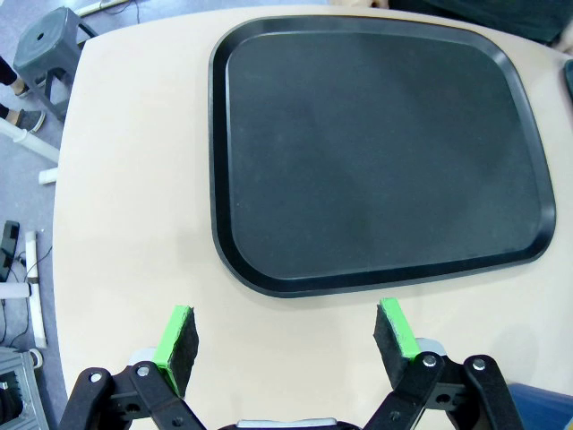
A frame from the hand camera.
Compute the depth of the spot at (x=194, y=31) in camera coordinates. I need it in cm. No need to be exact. 29 cm.
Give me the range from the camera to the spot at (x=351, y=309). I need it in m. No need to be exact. 0.25 m.
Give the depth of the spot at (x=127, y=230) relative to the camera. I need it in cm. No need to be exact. 26 cm.
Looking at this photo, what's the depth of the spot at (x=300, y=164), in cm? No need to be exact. 27 cm.
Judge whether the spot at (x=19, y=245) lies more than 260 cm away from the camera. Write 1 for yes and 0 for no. 0
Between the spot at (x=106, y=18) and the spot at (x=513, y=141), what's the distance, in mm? 1832 mm.
